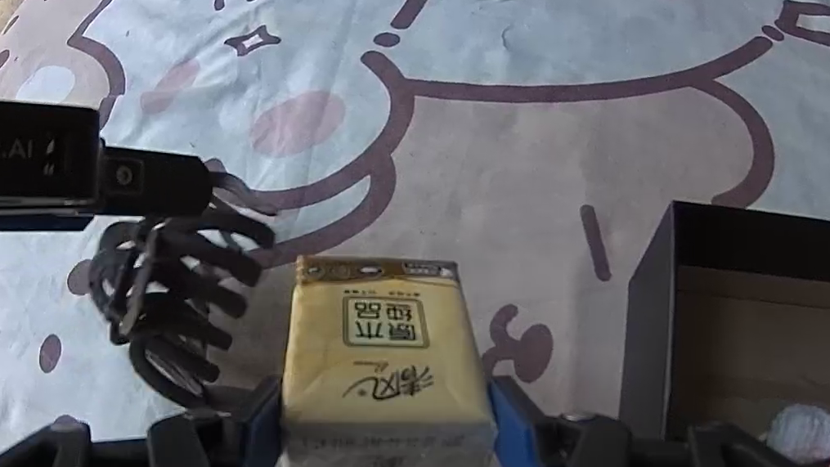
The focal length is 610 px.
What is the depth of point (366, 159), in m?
0.294
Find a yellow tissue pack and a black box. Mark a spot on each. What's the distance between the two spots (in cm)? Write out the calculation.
Yellow tissue pack: pixel (383, 382), depth ≈ 13.0 cm
Black box: pixel (751, 312), depth ≈ 22.5 cm
Difference in the image plane ≈ 15.4 cm
Depth difference = 22.5 − 13.0 = 9.5 cm
Straight-line distance = √(difference in the image plane² + depth difference²) = √(15.4² + 9.5²) = 18.1 cm
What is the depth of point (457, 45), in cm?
32.1
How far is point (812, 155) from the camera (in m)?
0.257
